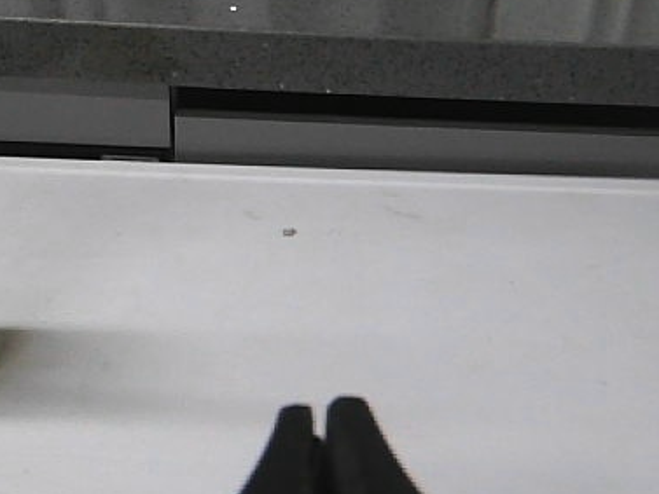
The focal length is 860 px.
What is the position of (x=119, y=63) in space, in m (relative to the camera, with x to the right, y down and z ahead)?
(-0.134, -0.117, 0.549)

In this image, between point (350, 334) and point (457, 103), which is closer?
point (350, 334)

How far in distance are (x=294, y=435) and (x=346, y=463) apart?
11 mm

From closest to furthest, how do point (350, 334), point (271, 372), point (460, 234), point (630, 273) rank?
1. point (271, 372)
2. point (350, 334)
3. point (630, 273)
4. point (460, 234)

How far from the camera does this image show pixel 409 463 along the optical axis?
350 millimetres

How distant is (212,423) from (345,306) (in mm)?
110

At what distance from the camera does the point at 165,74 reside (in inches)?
21.74

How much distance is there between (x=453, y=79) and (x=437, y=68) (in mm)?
13

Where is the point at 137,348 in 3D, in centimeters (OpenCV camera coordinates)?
(-9.1, 4.8, 40.8)

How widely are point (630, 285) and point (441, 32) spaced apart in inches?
7.96

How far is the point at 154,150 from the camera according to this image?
1.965 feet

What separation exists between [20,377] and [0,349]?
2.5cm

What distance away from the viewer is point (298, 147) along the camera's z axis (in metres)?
0.60

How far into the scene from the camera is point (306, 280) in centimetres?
46.8

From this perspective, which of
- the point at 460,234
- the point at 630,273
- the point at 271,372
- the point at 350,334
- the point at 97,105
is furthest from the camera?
the point at 97,105

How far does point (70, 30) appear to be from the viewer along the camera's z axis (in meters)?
0.54

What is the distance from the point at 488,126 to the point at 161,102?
223 millimetres

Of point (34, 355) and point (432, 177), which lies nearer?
point (34, 355)

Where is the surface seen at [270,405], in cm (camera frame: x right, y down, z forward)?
(-2.6, 6.9, 37.7)

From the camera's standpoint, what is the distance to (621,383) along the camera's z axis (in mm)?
403

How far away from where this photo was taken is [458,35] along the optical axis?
1.811 ft

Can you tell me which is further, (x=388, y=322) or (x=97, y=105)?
(x=97, y=105)

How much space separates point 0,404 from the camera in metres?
0.37
